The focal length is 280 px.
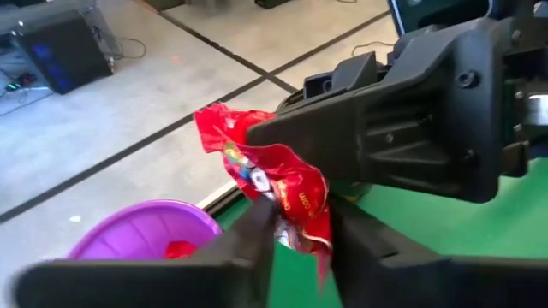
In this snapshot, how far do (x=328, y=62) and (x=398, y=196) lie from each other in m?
2.180

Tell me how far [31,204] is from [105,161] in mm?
430

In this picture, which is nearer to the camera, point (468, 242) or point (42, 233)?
point (468, 242)

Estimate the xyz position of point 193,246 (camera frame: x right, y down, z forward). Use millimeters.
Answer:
(-103, 113, 345)

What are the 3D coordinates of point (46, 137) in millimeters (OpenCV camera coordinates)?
(-1589, -133, 1901)

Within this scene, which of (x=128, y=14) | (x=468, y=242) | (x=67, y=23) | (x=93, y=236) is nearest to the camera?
(x=93, y=236)

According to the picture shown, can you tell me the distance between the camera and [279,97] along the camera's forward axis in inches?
82.32

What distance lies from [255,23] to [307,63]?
1.033m

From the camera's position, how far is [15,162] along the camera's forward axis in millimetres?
1750

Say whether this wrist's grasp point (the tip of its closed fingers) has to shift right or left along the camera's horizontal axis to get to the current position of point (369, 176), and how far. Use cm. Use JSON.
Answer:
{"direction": "right", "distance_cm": 2.1}

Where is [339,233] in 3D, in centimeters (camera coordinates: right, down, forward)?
(2.0, 2.4, 8.7)

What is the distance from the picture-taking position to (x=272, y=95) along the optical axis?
2.122 m

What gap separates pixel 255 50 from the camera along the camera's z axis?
8.572ft

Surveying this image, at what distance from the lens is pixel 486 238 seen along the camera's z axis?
403mm

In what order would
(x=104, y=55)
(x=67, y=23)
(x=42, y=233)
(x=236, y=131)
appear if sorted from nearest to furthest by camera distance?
(x=236, y=131)
(x=42, y=233)
(x=67, y=23)
(x=104, y=55)

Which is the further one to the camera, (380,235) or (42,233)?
(42,233)

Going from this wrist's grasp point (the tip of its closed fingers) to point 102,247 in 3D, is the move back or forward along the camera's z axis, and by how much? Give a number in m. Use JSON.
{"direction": "forward", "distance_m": 0.189}

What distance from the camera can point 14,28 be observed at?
186.5 cm

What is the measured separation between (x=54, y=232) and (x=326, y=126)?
179.2cm

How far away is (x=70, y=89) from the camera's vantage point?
226.3 centimetres

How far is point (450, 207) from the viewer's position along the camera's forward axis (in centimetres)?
44.1

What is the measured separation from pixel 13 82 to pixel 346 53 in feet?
9.355

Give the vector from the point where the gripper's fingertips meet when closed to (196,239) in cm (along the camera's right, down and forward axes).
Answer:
(-10.5, 8.1, 22.3)

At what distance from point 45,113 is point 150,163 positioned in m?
1.119

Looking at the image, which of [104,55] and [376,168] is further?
[104,55]

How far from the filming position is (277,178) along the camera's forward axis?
0.088 metres

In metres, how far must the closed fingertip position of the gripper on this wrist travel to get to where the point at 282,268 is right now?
0.312
